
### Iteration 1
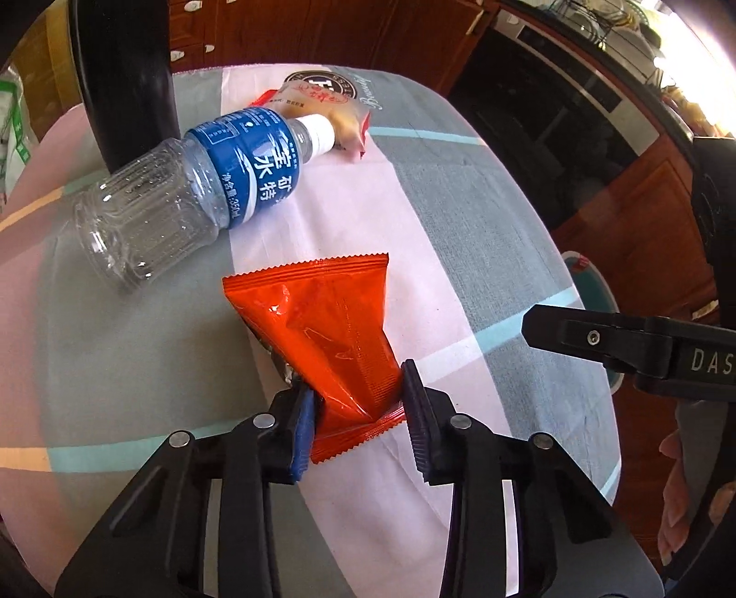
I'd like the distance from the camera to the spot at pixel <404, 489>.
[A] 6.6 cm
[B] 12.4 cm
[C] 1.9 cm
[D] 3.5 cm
B
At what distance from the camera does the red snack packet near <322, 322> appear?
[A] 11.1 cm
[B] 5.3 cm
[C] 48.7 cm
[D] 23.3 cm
A
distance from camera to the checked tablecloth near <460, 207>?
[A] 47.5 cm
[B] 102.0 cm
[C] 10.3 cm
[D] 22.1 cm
D

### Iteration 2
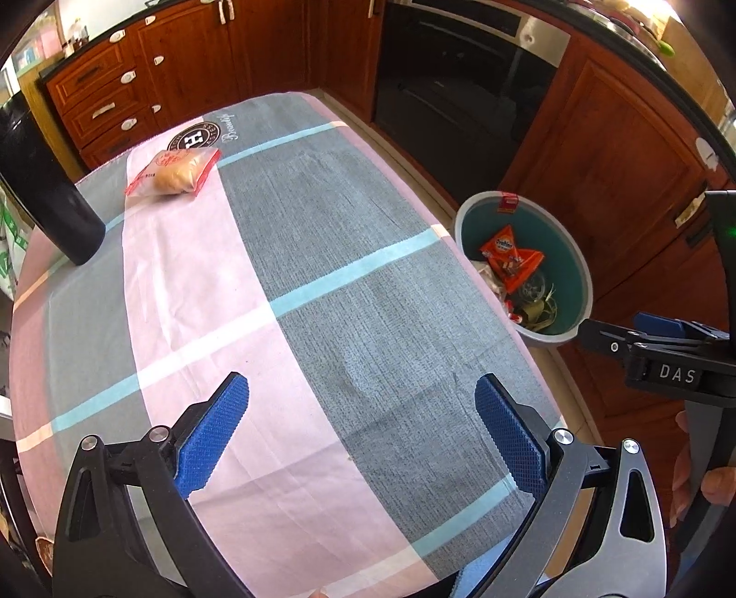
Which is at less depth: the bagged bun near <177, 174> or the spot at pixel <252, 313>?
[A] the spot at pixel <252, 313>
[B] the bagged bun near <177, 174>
A
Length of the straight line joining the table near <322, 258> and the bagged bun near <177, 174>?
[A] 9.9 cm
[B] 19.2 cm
B
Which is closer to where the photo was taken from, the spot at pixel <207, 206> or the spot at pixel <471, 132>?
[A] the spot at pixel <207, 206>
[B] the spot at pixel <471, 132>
A
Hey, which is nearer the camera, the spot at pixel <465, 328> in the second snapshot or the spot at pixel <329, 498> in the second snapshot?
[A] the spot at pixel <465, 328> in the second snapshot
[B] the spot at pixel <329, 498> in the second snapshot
B
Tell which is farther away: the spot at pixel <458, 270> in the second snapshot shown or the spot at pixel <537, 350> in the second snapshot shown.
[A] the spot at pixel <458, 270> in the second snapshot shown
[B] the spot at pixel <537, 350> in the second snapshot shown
B
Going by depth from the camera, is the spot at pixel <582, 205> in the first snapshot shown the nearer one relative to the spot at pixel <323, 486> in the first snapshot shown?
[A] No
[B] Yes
A
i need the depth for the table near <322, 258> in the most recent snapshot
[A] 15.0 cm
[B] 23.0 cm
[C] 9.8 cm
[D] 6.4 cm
B
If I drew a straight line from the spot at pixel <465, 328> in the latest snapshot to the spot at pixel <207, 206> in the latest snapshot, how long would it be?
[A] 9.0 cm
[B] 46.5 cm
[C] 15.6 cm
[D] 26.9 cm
D
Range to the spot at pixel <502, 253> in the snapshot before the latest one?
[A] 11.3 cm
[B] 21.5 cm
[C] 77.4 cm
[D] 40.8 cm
B
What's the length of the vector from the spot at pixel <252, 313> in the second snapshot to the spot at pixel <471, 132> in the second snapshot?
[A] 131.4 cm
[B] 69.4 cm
B
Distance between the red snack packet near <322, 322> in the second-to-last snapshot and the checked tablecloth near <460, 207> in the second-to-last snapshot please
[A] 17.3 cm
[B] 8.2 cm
A
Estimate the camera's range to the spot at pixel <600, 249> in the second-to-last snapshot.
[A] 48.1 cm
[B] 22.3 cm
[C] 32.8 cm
A
